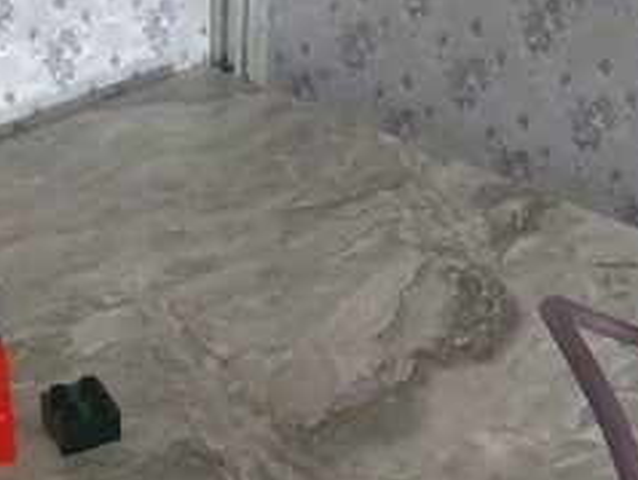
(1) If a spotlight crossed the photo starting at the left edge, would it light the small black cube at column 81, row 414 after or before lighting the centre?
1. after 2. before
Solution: 2
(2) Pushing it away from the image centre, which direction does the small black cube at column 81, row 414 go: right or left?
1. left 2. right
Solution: 1
